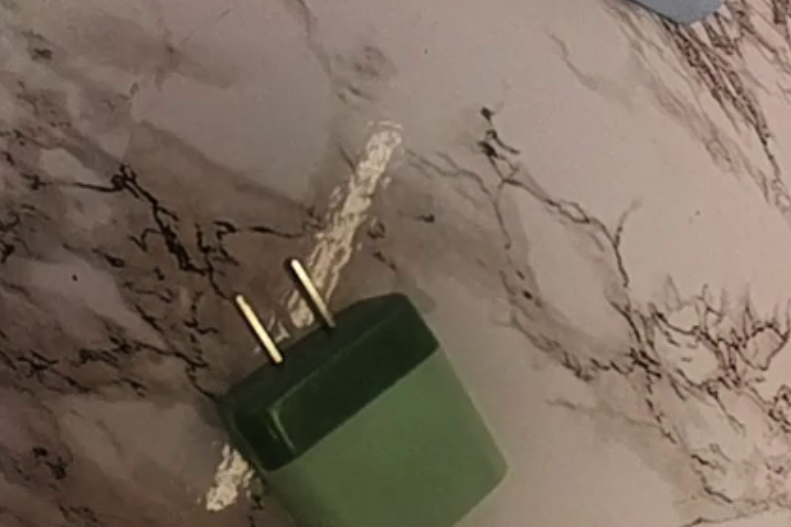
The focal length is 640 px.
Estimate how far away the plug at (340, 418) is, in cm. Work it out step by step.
True size ≈ 4.1 cm
Opposite edges: (263, 477), (437, 346)
Size in pixels = sqrt((437 - 263)^2 + (477 - 346)^2) = 218 px
Depth = focal length * true size / size in pixels = 640 * 4.1 / 218 = 12.0 cm
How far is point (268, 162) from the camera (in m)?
0.135
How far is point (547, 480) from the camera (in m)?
0.162
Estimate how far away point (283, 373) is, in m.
0.115
